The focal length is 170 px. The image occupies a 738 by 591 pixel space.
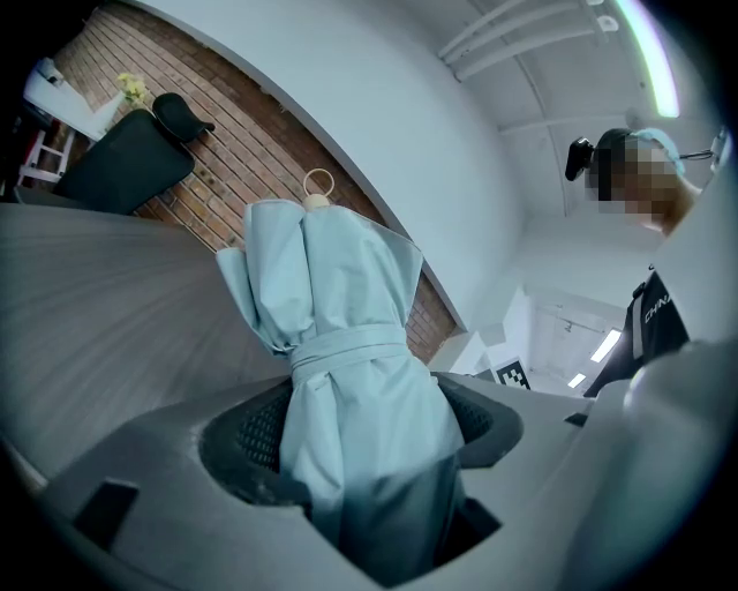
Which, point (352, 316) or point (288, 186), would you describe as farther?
point (288, 186)

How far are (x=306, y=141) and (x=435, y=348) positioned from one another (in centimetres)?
169.6

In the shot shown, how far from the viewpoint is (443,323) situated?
1.40m

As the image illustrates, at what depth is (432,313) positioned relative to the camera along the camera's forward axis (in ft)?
4.26

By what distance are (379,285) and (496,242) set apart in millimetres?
1710

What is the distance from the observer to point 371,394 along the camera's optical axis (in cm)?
8.3

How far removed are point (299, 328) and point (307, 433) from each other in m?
0.06

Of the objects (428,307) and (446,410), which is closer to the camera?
(446,410)

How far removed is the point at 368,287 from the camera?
0.335 ft

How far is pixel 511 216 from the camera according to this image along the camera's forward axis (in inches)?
54.62

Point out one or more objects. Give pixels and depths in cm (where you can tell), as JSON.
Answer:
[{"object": "table", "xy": [92, 300]}, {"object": "umbrella", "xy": [346, 345], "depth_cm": 9.5}]

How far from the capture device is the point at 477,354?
4.819 feet

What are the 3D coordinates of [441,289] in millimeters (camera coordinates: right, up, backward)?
(482, 25, -1113)

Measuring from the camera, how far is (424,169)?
810 millimetres

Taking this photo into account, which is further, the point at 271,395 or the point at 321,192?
the point at 321,192

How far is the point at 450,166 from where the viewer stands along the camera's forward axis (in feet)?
2.92

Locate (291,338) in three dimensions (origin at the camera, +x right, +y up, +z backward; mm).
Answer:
(-46, -27, -96)

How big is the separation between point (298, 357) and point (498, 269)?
187.0cm
